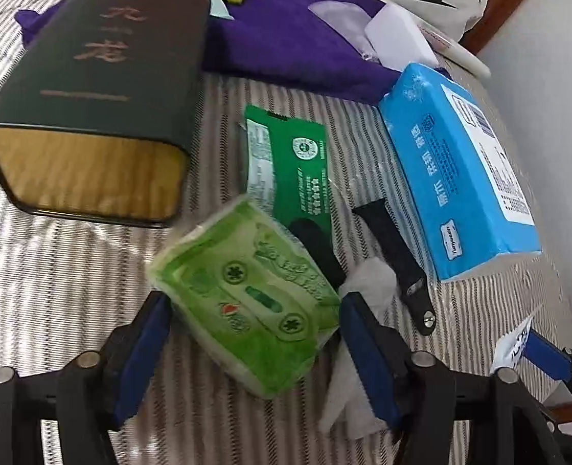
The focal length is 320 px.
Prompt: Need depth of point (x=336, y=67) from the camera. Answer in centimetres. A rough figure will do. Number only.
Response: 20

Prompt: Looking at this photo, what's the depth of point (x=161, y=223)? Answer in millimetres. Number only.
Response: 134

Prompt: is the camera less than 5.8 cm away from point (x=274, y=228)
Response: no

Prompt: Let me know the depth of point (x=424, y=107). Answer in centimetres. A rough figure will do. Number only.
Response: 20

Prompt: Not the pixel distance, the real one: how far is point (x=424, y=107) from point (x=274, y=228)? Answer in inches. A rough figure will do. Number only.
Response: 6

